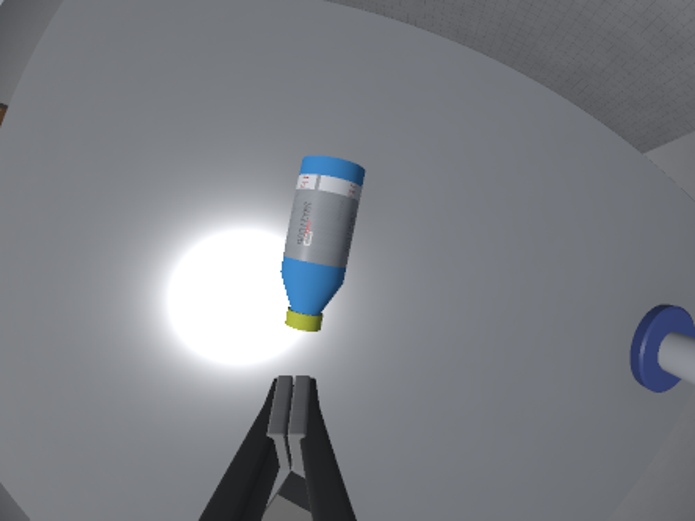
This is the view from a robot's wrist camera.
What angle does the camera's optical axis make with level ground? 81 degrees
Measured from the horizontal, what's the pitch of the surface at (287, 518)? 0 degrees
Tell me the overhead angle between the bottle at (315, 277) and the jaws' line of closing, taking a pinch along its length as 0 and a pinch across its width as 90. 77 degrees
